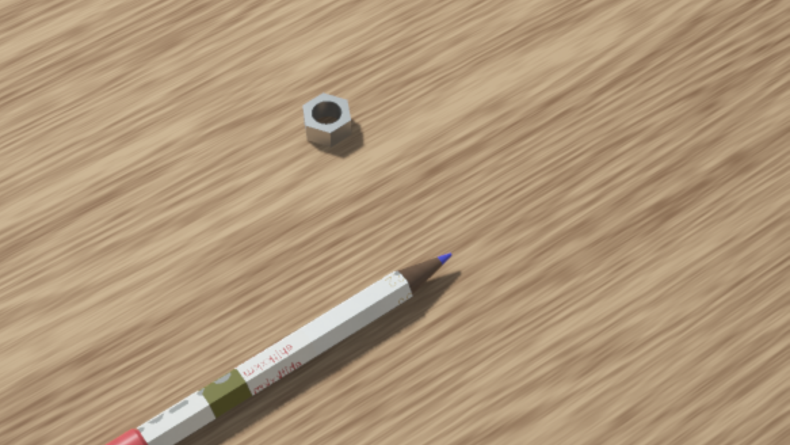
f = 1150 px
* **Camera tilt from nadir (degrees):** 35 deg
